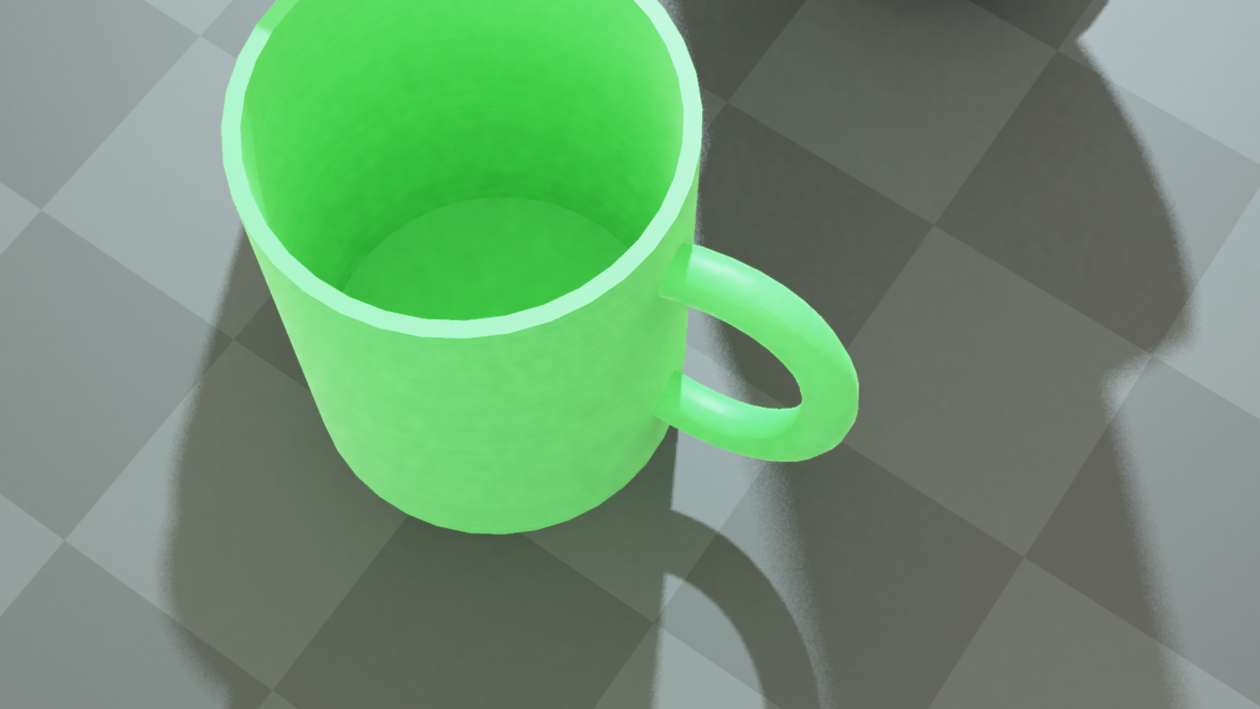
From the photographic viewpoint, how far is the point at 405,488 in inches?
14.56

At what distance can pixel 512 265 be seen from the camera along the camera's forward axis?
0.404 meters

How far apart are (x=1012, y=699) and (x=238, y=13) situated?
227 mm

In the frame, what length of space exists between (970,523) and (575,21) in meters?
0.132

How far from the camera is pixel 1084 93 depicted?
0.426 m

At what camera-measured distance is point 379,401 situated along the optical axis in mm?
327

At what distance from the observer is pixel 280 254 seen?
0.298m

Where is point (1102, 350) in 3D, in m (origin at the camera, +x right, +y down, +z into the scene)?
(0.100, -0.001, 0.401)

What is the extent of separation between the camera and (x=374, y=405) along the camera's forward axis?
1.082 ft

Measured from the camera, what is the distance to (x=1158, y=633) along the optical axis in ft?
1.239

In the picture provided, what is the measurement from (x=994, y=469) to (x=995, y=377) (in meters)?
0.020

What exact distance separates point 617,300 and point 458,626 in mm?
103

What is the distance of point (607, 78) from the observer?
0.349 metres

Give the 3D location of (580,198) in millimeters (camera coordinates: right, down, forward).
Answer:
(-10, -33, 402)

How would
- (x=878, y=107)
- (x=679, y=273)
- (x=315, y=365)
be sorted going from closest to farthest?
(x=679, y=273) < (x=315, y=365) < (x=878, y=107)

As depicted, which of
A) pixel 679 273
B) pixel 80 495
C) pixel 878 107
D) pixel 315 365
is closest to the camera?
pixel 679 273

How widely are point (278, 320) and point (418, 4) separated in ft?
0.304

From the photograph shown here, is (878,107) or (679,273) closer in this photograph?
(679,273)

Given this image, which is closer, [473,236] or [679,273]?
[679,273]

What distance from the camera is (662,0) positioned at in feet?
1.426

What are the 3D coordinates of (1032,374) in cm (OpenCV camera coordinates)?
(8.4, 0.4, 39.9)

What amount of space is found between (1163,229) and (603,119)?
0.431ft

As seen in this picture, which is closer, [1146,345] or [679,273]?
[679,273]
